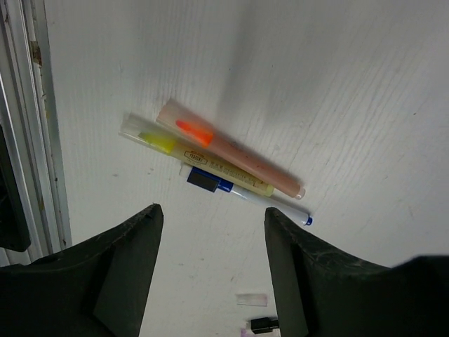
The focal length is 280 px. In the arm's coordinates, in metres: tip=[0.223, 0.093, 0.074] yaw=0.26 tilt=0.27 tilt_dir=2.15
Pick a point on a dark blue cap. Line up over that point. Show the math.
Dark blue cap: at (203, 178)
Spot straight below the gripper: (218, 151)
Gap right in the image: about -0.011 m
Gap up in the image: about -0.022 m
Image right, in the arm's axes = (cos(yaw), sin(yaw)) = (cos(0.26), sin(0.26)) = (0.966, 0.257)
Image up, in the arm's axes = (-sin(yaw), cos(yaw)) = (-0.257, 0.966)
Move = gap right * image right + gap up * image up = -0.011 * (0.966, 0.257) + (-0.022) * (-0.257, 0.966) = (-0.005, -0.024) m
Goal = tip + move = (0.223, 0.093) + (-0.005, -0.024) = (0.218, 0.069) m
Distance to move = sqrt((-0.005)^2 + (-0.024)^2) = 0.025 m
Lined up to begin with (within 0.02 m)? 0.025 >= 0.02, so no
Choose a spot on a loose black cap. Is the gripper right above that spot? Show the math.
Loose black cap: at (264, 324)
Spot straight below the gripper: (218, 151)
Gap right in the image: about 0.053 m
Gap up in the image: about -0.244 m
Image right, in the arm's axes = (cos(yaw), sin(yaw)) = (cos(0.26), sin(0.26)) = (0.966, 0.257)
Image up, in the arm's axes = (-sin(yaw), cos(yaw)) = (-0.257, 0.966)
Move = gap right * image right + gap up * image up = 0.053 * (0.966, 0.257) + (-0.244) * (-0.257, 0.966) = (0.114, -0.222) m
Goal = tip + move = (0.223, 0.093) + (0.114, -0.222) = (0.337, -0.129) m
Distance to move = sqrt(0.114^2 + (-0.222)^2) = 0.250 m
Lined up (within 0.02 m)? 0.250 >= 0.02, so no
